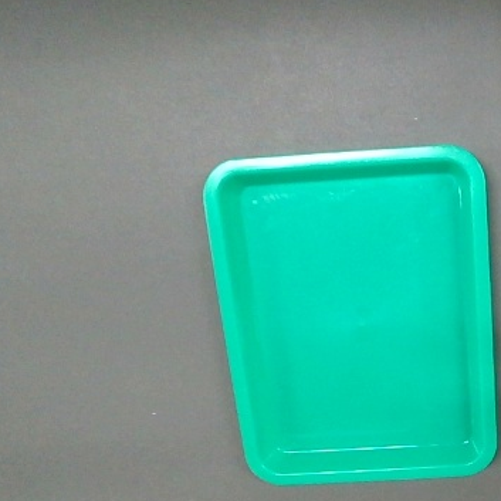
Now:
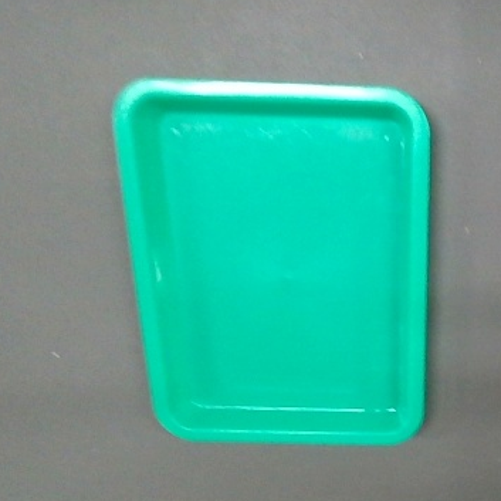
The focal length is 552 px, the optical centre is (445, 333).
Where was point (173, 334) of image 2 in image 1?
[260, 385]
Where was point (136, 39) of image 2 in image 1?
[219, 126]
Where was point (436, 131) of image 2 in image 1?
[490, 178]
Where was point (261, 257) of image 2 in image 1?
[336, 308]
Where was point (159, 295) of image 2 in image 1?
[247, 351]
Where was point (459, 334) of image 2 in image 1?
out of view
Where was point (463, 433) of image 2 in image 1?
out of view
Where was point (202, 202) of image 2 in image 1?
[281, 263]
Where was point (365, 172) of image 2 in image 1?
[427, 222]
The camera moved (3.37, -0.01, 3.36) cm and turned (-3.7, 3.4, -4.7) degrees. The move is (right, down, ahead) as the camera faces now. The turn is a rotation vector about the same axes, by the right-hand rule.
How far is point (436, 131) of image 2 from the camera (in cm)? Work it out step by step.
In image 1: (490, 178)
Lens distortion: small
Without the rotation = (490, 178) rotated by (3.7, -3.4, 4.7) degrees = (472, 142)
Shift in x = 472 - 436 = 36 px
Pixels from centre = 472 - 445 = 27 px
Depth = (focal length * move right - pixels from centre * move ahead) / shift = (552 * 3.37 - 27 * 3.36) / 36 = (1860.24 - 90.72) / 36 = 1769.52 / 36 = 49.2 cm
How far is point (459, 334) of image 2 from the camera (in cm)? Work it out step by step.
In image 1: out of view, so can't triangulate
Depth by eye ≈ 54.7 cm
